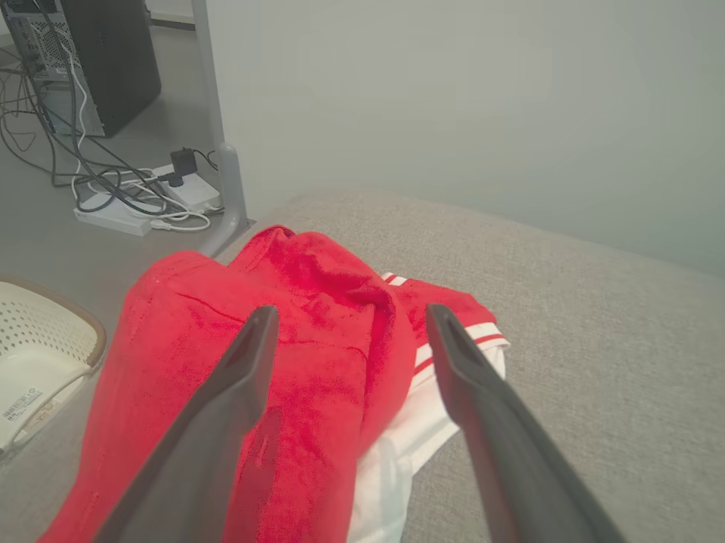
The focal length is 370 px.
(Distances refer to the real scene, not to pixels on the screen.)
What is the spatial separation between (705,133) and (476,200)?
0.310 m

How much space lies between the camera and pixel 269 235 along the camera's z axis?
0.960 feet

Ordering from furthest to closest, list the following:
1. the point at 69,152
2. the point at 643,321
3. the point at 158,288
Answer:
the point at 69,152 → the point at 643,321 → the point at 158,288

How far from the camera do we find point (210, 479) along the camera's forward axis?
5.9 cm

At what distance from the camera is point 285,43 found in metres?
0.584

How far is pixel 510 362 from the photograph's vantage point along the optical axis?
22.2 centimetres

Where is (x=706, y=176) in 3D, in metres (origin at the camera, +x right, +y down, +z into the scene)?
(0.481, -0.133, 0.508)

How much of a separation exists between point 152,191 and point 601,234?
1059 mm

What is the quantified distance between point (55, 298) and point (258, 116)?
0.441 metres

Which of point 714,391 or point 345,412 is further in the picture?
point 714,391

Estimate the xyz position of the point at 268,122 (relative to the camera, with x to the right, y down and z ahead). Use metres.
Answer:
(-0.170, -0.270, 0.677)

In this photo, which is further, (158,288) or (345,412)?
(158,288)

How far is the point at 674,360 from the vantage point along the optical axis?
0.233 meters

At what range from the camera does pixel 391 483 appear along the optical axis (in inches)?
5.72

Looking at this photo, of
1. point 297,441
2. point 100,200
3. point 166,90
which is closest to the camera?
point 297,441

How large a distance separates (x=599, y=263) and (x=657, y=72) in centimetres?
32.7

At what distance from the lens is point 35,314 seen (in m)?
0.577

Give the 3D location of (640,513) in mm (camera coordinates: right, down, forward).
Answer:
(128, 111, 160)

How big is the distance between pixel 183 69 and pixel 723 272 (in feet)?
7.640

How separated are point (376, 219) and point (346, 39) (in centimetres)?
35.7

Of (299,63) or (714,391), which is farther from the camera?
(299,63)

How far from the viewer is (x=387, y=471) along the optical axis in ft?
0.483

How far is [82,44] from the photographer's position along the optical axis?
1.104 meters
